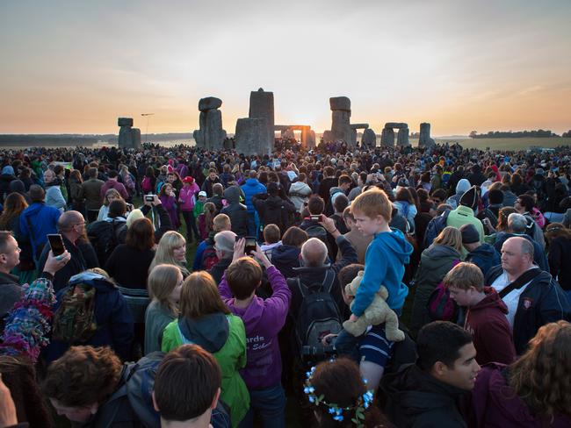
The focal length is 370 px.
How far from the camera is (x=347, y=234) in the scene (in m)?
4.88

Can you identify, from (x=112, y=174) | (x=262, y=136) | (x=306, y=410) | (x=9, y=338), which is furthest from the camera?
(x=262, y=136)

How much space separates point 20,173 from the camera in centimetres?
988

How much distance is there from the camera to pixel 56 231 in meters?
5.01

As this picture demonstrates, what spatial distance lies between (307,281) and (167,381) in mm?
1866

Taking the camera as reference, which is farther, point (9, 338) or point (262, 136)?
point (262, 136)

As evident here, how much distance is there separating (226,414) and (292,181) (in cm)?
854

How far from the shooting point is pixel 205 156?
17734 mm

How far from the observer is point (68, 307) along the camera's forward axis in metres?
2.80

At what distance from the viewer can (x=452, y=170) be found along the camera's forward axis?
1529 centimetres

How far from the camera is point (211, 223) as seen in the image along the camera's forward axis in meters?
6.32

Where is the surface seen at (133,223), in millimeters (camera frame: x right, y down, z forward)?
(-1628, 99, 4027)

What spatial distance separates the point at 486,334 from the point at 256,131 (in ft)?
75.2

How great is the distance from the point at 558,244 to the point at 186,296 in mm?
4363

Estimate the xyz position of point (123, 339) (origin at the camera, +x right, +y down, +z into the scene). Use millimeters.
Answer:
(-1363, 1060, 3152)

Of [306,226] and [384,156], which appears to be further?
[384,156]

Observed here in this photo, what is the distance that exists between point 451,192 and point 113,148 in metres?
18.0

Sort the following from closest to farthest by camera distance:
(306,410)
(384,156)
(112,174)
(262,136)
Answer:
(306,410)
(112,174)
(384,156)
(262,136)

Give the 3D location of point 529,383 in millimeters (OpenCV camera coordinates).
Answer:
(1171, 817, 1801)

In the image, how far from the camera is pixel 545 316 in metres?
3.08

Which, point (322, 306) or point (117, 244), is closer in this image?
point (322, 306)

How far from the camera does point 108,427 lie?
1816 mm

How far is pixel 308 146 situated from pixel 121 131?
646 inches
